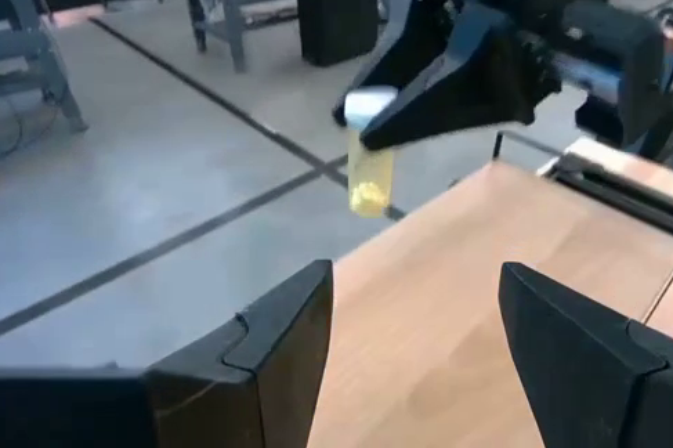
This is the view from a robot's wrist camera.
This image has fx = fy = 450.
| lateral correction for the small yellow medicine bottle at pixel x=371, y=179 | left |
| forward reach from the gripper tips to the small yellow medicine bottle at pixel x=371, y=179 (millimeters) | 119 |
